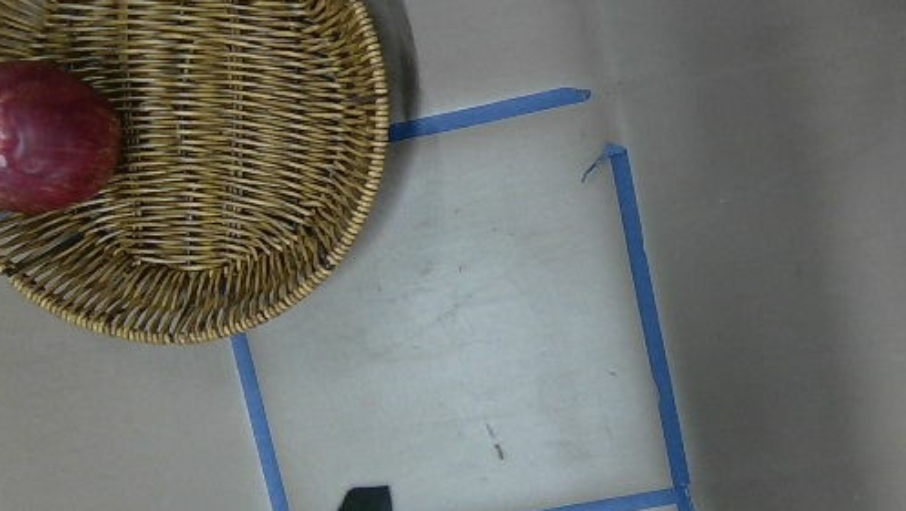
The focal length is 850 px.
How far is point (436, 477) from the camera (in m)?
0.490
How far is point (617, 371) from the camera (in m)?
0.477
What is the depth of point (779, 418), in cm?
47.7
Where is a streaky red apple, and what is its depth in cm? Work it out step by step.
Position in the image: (46, 128)
Endpoints: (49, 64), (49, 210)
Size in pixels = 210 - 64 = 146 px
Actual size ≈ 7.3 cm
Distance from the camera = focal length * actual size / size in pixels = 850 * 7.3 / 146 = 42.5 cm
